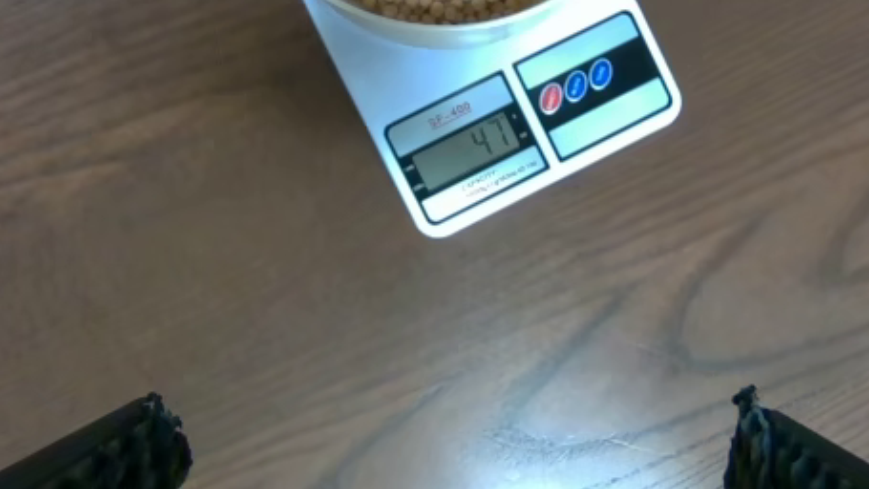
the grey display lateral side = right
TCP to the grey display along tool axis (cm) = 23
